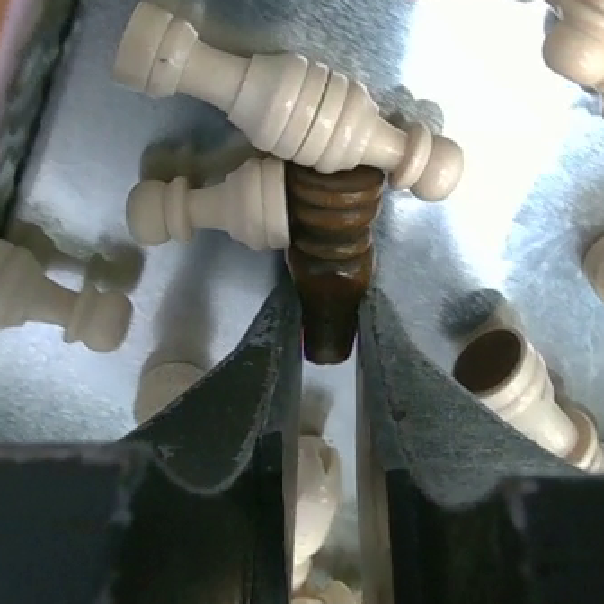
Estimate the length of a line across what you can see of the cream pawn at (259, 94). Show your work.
True size ≈ 5.8 cm
Edges: (120, 41), (461, 172)
Apparent size = sqrt((461 - 120)^2 + (172 - 41)^2) = 365 px
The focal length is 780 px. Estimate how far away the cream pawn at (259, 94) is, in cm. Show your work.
Depth = focal length * true size / apparent size = 780 * 5.8 / 365 = 12.4 cm
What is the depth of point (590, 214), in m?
0.152
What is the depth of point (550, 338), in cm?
16.5
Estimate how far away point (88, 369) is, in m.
0.159
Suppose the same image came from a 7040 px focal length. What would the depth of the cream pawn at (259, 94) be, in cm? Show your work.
Depth = focal length * true size / apparent size = 7040 * 5.8 / 365 = 111.9 cm
